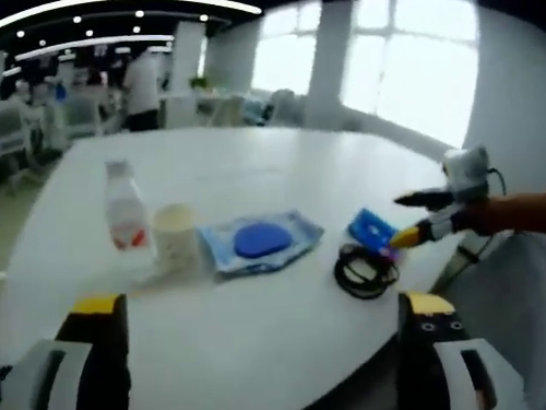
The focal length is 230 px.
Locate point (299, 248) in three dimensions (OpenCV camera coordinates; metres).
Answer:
(0.048, 0.077, 0.404)

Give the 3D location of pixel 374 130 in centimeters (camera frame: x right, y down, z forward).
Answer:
(125.4, -90.3, 256.9)

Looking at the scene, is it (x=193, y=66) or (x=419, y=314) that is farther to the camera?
(x=193, y=66)

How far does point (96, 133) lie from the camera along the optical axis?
1846 mm

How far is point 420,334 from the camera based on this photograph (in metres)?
0.067

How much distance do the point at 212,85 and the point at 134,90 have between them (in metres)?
1.837

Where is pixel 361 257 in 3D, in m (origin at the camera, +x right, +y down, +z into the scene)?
(0.167, 0.097, 0.404)

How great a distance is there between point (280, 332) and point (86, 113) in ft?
8.733

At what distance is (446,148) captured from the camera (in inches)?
73.48

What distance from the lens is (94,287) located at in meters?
0.246

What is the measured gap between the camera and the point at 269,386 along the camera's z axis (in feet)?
0.636

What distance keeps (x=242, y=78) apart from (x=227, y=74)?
2.465 ft

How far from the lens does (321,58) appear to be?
9.308ft

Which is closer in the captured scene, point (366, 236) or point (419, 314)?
point (419, 314)

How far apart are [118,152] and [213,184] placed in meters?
0.444

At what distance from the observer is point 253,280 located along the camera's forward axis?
0.334 metres

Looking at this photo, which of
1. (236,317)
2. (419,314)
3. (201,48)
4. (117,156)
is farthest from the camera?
(201,48)

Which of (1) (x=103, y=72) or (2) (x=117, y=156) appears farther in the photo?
(1) (x=103, y=72)

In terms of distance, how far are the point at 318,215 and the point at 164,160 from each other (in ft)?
1.690

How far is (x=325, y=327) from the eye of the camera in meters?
0.275

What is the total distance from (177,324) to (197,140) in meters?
0.840

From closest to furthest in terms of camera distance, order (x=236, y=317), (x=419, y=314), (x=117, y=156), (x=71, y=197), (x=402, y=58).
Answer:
(x=419, y=314), (x=236, y=317), (x=71, y=197), (x=117, y=156), (x=402, y=58)

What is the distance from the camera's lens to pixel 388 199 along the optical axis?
69.4 centimetres
